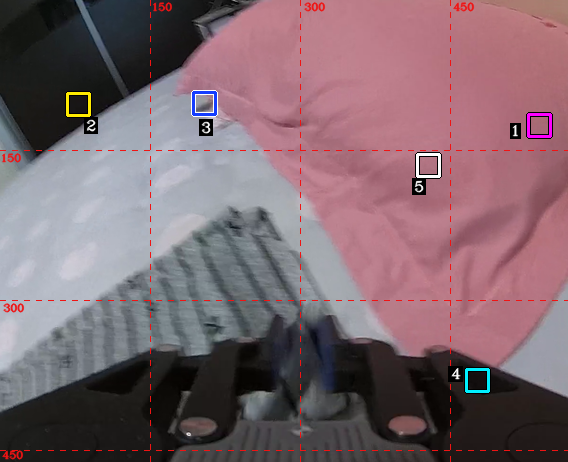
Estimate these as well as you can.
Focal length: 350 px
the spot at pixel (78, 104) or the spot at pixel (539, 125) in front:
The spot at pixel (539, 125).
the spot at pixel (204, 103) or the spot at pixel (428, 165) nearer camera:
The spot at pixel (428, 165).
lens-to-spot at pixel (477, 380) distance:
0.068 meters.
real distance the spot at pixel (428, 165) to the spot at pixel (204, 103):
0.650 meters.
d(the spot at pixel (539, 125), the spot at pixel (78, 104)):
2.290 meters.
